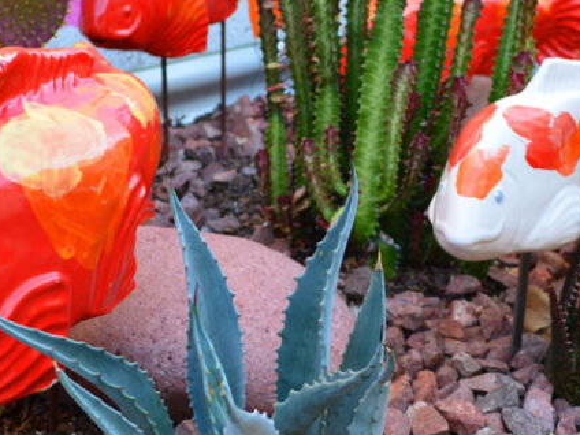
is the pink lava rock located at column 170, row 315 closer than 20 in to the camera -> No.
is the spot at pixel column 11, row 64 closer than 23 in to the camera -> No.
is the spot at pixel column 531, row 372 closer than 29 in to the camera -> No.
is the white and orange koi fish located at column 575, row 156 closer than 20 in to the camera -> No.
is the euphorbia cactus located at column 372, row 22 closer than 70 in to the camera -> Yes.
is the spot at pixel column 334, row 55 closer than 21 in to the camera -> No.
